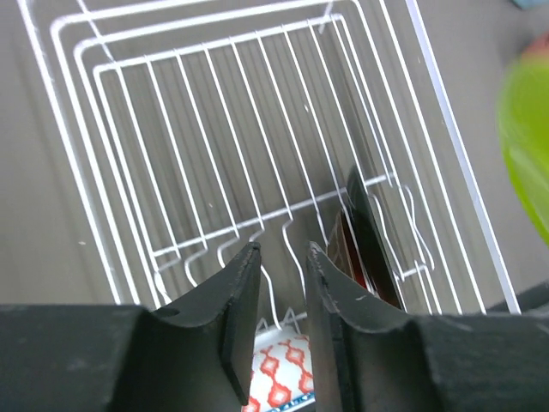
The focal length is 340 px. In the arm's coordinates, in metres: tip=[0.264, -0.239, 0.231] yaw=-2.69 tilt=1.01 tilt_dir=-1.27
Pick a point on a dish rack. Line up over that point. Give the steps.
Dish rack: at (216, 120)
Spot straight below the gripper: (236, 249)
Error right in the picture: about -0.024 m
Error up in the picture: about 0.139 m
Picture right, in the arm's axes = (cos(yaw), sin(yaw)) = (cos(-2.69), sin(-2.69)) = (-0.900, -0.436)
Picture up, in the arm's axes = (-sin(yaw), cos(yaw)) = (0.436, -0.900)
Move = error right * picture right + error up * picture up = -0.024 * (-0.900, -0.436) + 0.139 * (0.436, -0.900) = (0.082, -0.115) m
Goal = tip + move = (0.264, -0.239) + (0.082, -0.115) = (0.346, -0.354) m
Distance to move = sqrt(0.082^2 + (-0.115)^2) = 0.141 m
Lined up to begin with (within 0.02 m)? 0.141 >= 0.02, so no
